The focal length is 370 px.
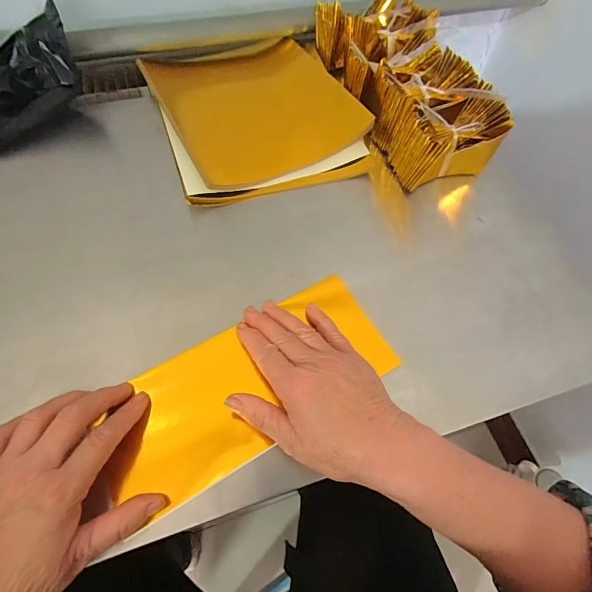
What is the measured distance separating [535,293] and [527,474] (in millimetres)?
595

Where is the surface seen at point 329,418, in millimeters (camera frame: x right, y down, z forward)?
(24, 86, 260)

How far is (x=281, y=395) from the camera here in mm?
279

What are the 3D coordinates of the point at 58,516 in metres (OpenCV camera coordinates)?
(-0.151, 0.140, 0.236)

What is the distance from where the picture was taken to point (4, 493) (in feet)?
0.767

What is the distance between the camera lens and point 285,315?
33.0 centimetres

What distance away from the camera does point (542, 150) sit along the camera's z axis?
0.712 metres

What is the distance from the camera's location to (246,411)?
0.916 feet

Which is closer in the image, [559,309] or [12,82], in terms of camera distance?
[559,309]

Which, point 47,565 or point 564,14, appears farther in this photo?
point 564,14

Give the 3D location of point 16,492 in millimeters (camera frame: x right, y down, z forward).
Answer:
(-177, 124, 235)

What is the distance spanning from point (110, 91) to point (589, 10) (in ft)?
2.329

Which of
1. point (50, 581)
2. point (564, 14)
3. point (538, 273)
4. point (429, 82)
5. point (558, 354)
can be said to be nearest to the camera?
point (50, 581)

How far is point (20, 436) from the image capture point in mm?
254

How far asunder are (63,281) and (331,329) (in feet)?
0.830

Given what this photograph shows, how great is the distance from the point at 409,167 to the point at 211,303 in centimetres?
25.5

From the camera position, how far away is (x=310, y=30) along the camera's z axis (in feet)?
1.718

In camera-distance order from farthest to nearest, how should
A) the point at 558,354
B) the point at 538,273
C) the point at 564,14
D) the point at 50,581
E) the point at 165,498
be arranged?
the point at 564,14 → the point at 538,273 → the point at 558,354 → the point at 165,498 → the point at 50,581

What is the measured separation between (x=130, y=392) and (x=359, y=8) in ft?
1.924

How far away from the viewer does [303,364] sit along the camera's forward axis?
11.23 inches

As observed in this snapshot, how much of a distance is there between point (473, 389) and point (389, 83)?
1.058 ft

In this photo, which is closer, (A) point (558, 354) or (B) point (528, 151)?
(A) point (558, 354)

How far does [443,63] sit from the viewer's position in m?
0.423
